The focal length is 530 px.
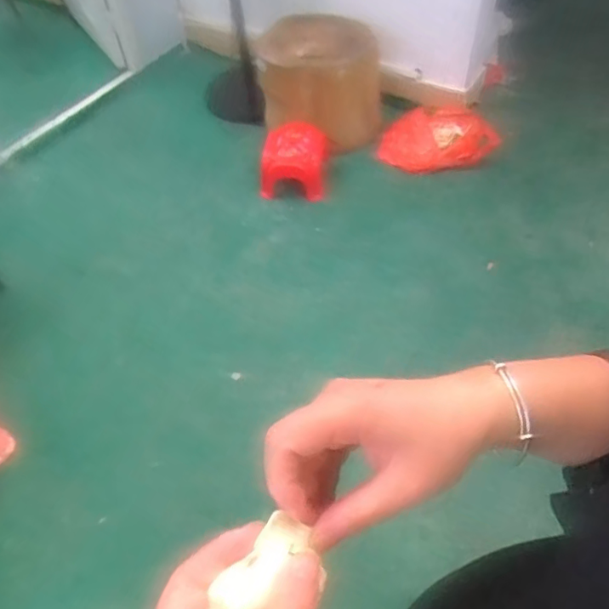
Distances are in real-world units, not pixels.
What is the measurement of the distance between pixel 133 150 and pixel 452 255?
128.1cm

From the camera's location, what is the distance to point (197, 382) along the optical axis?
1.476m

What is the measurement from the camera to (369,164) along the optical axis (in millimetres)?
1973

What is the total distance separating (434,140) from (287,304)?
0.867 metres

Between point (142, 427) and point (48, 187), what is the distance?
1.076 metres

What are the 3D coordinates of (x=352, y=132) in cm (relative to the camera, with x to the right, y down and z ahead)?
(17.4, -62.5, 193.7)

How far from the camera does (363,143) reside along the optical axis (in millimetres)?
1975

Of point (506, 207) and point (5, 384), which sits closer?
point (5, 384)

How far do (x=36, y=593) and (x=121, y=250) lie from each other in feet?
3.392

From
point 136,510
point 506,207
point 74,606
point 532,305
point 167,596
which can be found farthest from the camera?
point 506,207

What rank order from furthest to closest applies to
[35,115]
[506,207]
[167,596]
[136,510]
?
[35,115] > [506,207] > [136,510] > [167,596]

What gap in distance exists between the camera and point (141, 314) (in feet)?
5.418

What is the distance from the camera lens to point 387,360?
5.408 feet

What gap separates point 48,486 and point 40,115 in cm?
150.5

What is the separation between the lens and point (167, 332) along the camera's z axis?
1.639 metres

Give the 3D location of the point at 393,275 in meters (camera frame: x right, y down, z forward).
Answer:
(0.285, -0.094, 1.709)

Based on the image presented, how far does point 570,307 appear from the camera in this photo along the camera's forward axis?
163.6 centimetres

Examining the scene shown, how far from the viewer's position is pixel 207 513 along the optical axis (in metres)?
1.378

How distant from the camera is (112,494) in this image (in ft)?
4.430

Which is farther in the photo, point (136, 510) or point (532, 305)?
point (532, 305)

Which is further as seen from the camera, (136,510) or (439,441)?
(136,510)

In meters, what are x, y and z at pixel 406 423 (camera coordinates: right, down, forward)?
(0.052, 0.060, 0.272)

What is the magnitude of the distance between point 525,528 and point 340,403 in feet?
1.411
